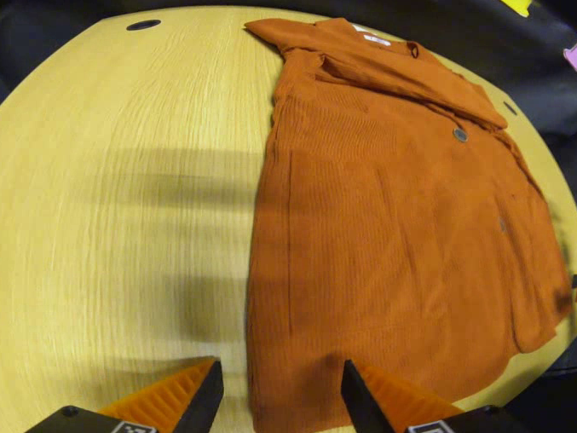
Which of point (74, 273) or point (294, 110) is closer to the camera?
point (74, 273)

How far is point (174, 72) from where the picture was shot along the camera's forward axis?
0.21 m

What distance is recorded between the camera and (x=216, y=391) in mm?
112

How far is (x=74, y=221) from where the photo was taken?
0.14 m

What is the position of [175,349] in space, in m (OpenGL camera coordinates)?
(-0.065, -0.084, -0.128)

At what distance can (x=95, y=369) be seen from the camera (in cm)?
10.9

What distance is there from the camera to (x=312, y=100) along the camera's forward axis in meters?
0.22

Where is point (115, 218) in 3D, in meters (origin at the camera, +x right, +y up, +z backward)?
(-0.110, 0.003, -0.150)

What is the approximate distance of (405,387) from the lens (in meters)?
0.09

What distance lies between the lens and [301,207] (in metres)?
0.17

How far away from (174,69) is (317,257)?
241 mm

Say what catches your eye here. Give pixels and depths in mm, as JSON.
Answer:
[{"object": "rust-orange buttoned garment", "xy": [399, 225], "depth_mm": 183}, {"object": "wooden table", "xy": [100, 199], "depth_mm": 153}]

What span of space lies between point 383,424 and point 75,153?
0.873ft

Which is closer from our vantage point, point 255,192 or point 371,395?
point 371,395

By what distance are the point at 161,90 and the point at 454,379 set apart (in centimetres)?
36.8

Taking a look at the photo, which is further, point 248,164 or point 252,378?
point 248,164

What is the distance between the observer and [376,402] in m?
0.08

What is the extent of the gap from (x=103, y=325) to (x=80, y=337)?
22 millimetres
